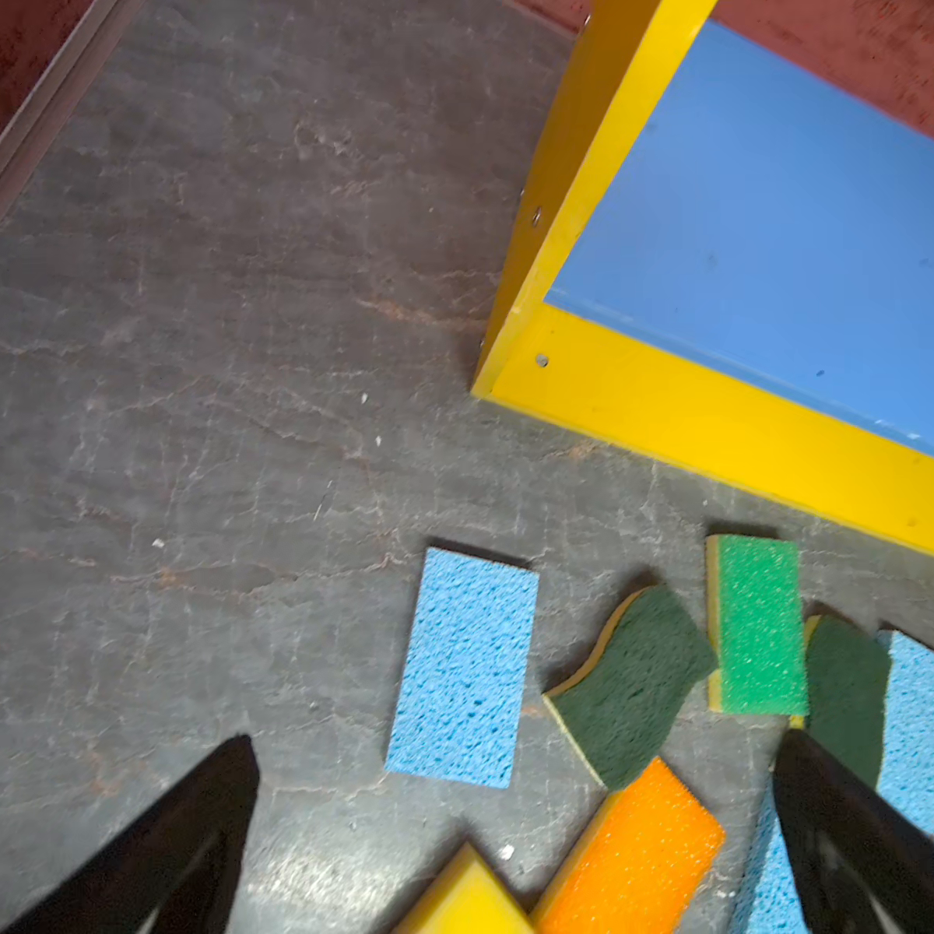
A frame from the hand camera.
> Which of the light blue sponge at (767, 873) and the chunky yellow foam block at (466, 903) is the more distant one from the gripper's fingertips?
light blue sponge
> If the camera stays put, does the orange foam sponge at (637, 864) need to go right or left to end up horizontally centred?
left
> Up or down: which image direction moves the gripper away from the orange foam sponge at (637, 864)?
up
